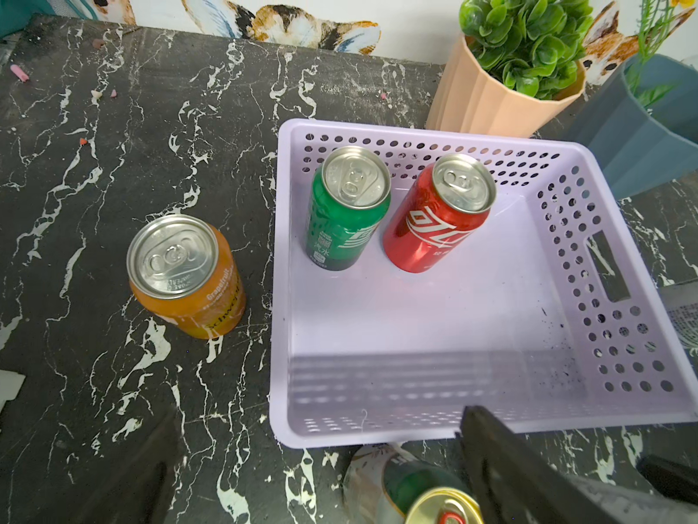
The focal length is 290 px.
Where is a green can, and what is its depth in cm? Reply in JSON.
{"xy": [352, 180], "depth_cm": 22.1}
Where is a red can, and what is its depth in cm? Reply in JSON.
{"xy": [445, 206], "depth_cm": 22.8}
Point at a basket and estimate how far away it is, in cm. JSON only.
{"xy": [532, 330], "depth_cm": 32.0}
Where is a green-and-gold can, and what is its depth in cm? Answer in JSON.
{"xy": [396, 490], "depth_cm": 16.4}
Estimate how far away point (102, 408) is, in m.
0.244
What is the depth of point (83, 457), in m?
0.230
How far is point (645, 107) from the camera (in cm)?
34.9
